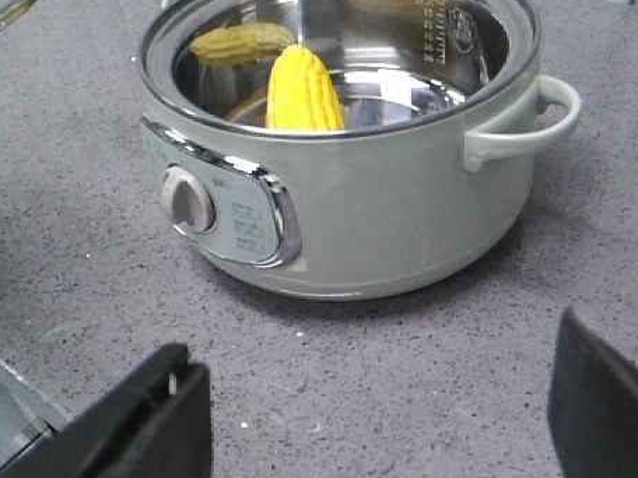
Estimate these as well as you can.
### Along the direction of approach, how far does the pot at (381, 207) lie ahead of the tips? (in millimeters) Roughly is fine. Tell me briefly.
Estimated 231 mm.

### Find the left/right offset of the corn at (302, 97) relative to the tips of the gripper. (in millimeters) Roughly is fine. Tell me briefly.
43 mm left to line up with the corn at (302, 97).

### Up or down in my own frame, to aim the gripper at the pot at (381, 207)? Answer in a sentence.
To aim directly at the pot at (381, 207), the end effector must shift, in its own frame, down.

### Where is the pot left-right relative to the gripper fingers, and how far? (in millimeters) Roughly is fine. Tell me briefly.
Best guess: 5 mm right.

